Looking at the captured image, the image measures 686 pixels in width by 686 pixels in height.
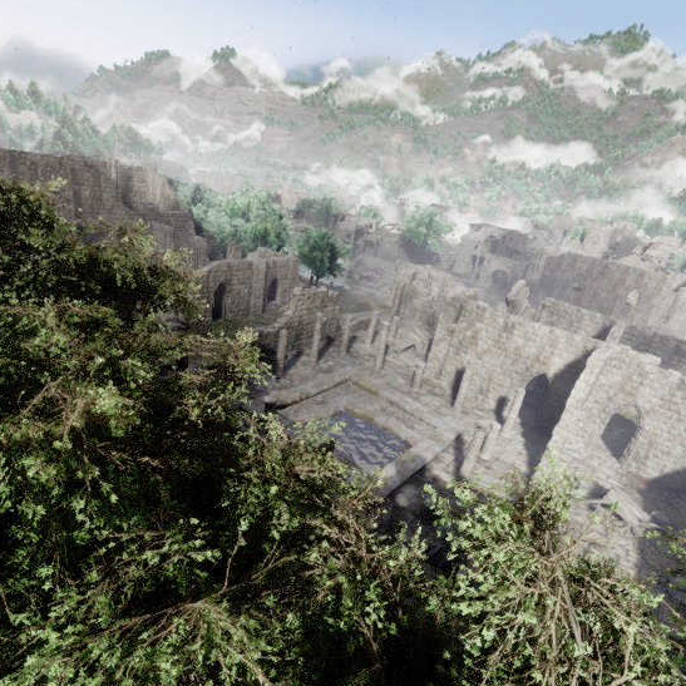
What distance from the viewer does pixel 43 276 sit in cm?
1167

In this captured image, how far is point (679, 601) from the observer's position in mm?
14961

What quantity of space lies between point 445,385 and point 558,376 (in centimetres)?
814

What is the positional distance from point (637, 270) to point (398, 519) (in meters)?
66.1

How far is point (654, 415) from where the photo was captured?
22.0 metres

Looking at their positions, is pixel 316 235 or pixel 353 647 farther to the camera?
pixel 316 235

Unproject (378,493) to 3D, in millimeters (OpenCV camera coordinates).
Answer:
(1645, 6944, 18161)

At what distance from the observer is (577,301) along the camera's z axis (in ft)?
219

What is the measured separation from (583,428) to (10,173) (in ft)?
178

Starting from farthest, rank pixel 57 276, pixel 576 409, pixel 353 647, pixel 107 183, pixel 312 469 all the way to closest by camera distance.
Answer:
pixel 107 183, pixel 576 409, pixel 57 276, pixel 312 469, pixel 353 647

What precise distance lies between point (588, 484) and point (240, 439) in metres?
19.6

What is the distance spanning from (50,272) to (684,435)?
29706 mm

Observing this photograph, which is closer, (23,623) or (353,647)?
(353,647)

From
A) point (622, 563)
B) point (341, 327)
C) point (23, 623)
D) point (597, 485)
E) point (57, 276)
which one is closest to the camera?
point (23, 623)

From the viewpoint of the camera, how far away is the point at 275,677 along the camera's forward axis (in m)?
4.92

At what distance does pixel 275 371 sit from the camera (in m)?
27.4

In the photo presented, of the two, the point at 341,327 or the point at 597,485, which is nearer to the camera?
the point at 597,485

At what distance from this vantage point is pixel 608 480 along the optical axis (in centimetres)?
2219

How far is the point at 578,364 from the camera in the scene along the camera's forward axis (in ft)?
79.2

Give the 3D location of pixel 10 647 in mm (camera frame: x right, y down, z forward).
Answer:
(-2962, 2730, 3653)

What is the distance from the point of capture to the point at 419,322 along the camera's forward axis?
136ft

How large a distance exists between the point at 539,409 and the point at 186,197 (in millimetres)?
76186

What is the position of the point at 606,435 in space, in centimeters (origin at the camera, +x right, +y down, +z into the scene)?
(1861, 656, 2713)
